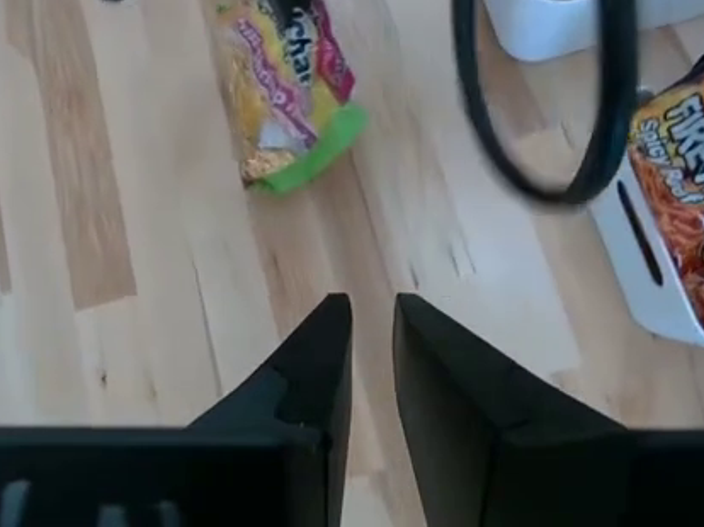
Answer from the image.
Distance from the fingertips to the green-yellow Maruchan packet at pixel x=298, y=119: 20.9 cm.
